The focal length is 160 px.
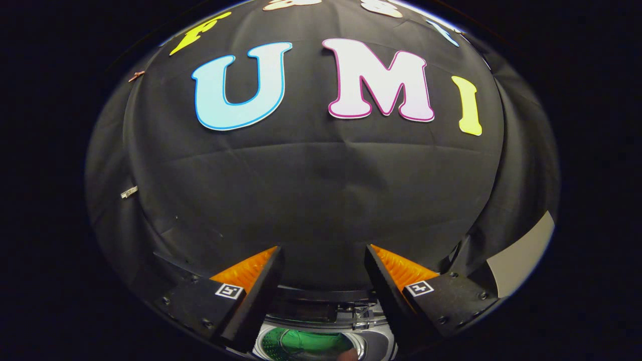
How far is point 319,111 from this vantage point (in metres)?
0.382

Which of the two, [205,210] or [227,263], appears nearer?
[205,210]

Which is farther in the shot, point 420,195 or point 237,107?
point 420,195

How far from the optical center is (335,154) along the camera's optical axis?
0.434m

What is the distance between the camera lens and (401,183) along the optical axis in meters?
0.488

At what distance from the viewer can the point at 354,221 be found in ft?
1.751

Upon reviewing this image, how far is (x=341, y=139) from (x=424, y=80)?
1.235ft

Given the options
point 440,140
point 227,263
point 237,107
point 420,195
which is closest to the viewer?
point 237,107

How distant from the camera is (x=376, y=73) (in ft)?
1.106

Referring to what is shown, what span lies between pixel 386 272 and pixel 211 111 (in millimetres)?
549

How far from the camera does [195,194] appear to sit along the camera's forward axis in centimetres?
44.3

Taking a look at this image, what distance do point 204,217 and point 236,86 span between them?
51.9 centimetres

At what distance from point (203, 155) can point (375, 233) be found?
662mm

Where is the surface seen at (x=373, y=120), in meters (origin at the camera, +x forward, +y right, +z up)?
(0.400, 0.132, 0.209)

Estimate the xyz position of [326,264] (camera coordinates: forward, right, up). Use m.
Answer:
(0.624, 0.008, -0.373)

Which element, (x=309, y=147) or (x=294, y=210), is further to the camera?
(x=294, y=210)

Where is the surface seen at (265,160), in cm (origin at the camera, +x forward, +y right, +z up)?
(42.4, -16.2, 8.4)

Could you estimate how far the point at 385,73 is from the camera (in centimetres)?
33.6

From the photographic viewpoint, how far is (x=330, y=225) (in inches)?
20.98

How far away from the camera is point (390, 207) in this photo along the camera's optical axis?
1.712 ft

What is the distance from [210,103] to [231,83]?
3.54 inches

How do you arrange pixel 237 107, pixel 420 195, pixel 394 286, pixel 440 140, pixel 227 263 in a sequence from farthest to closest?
pixel 227 263
pixel 420 195
pixel 440 140
pixel 237 107
pixel 394 286

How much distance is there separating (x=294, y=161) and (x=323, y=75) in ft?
0.938
